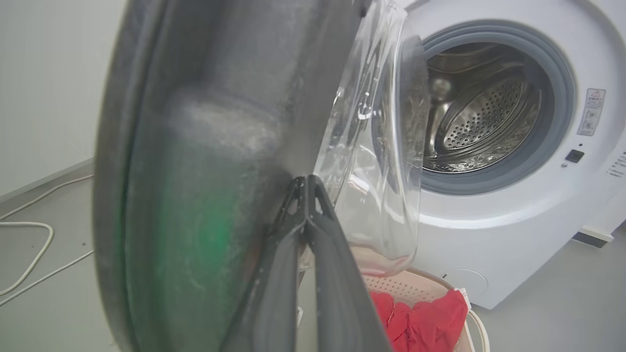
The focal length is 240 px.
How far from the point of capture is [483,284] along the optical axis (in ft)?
1.98

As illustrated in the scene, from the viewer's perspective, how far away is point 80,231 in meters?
0.67

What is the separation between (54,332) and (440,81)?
3.875ft

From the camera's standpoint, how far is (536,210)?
478 mm

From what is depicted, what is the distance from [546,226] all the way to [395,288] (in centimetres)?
34.9

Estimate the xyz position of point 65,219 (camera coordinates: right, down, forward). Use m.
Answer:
(-0.746, 0.153, 0.694)

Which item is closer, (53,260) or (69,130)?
(53,260)

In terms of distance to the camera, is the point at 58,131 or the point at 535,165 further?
the point at 58,131

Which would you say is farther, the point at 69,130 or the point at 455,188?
the point at 69,130

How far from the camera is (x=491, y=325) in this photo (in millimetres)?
629

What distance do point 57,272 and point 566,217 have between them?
116.0 cm

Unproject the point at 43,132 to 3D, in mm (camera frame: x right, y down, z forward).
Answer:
(-806, -109, 677)

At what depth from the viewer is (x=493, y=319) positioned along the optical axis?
0.65 m

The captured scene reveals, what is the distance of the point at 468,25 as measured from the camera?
39.5 cm

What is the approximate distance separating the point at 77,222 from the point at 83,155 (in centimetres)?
23.9

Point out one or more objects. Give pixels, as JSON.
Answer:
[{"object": "door", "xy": [219, 121]}]

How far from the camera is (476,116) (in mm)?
769

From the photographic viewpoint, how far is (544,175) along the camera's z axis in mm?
456
